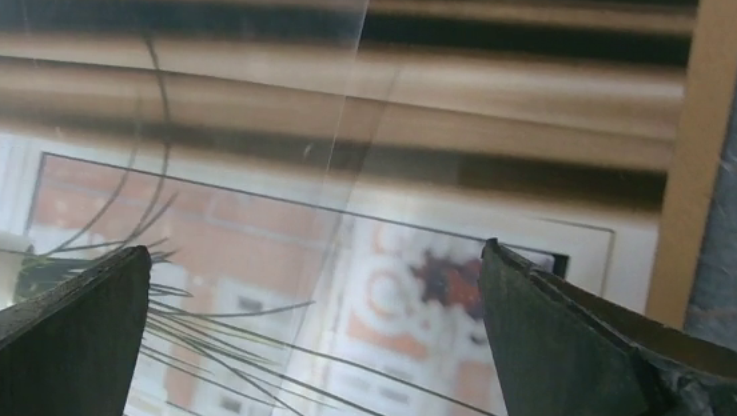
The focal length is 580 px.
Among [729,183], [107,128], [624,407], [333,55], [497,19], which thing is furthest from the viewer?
[107,128]

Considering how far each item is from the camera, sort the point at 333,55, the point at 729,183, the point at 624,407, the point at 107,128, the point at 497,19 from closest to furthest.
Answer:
the point at 624,407
the point at 729,183
the point at 497,19
the point at 333,55
the point at 107,128

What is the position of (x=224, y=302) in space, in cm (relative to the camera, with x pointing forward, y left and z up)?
(24.5, 6.2, -4.1)

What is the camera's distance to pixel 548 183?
0.676 ft

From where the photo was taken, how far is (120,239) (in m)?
0.27

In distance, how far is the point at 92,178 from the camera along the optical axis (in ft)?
0.92

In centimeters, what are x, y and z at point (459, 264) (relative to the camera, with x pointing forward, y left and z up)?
(21.3, -3.2, -2.0)

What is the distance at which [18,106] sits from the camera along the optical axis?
0.997 feet

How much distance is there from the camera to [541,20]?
21.3cm

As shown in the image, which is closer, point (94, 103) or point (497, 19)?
point (497, 19)

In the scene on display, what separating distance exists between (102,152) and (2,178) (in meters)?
0.07

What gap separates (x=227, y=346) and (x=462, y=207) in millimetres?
115

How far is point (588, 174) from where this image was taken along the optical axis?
0.663ft

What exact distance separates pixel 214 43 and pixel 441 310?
158 millimetres

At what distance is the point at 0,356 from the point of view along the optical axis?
0.08 meters

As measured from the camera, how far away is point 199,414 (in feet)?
0.80

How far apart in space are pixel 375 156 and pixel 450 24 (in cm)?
5.8

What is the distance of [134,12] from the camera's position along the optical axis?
28.0cm

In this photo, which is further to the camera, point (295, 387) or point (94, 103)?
point (94, 103)

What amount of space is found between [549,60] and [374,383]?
13.4 cm

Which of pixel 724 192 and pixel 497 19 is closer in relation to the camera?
pixel 724 192

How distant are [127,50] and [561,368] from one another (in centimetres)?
25.8

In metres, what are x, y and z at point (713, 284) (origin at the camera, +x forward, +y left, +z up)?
(0.190, -0.107, -0.024)
